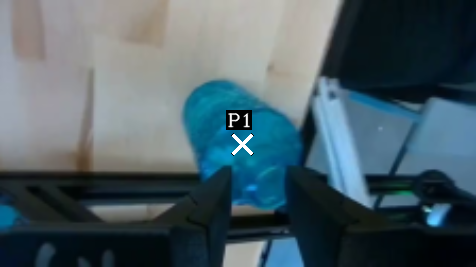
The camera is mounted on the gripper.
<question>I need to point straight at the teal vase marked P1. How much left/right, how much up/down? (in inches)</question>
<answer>left: 0.3 inches; up: 0.3 inches</answer>
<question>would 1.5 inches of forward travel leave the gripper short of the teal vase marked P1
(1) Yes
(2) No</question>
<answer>(2)</answer>
